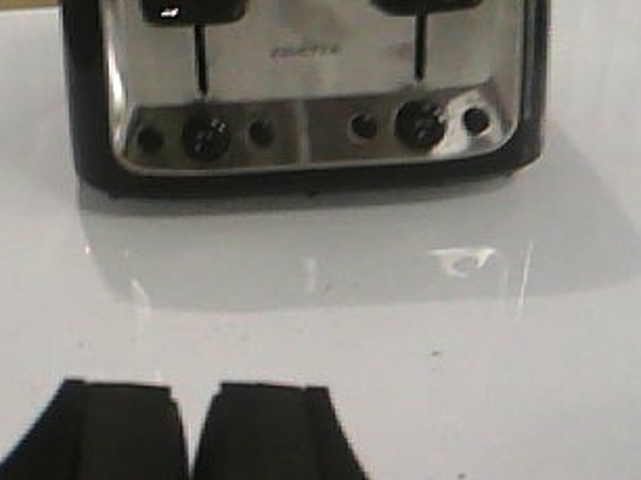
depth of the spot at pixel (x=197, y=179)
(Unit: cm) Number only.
56.6

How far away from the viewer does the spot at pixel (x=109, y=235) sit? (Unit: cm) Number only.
56.3

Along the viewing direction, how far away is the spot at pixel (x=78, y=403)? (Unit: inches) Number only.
4.3

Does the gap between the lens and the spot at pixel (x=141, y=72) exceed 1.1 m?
no

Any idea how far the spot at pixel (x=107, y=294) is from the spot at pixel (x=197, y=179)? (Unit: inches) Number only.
3.6

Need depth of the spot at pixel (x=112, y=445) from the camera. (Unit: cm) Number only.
10.1

